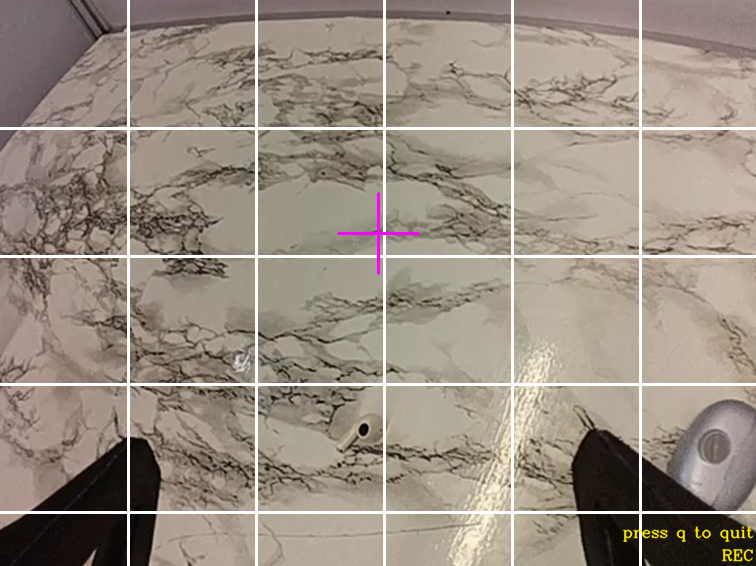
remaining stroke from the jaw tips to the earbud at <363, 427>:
12.8 centimeters.
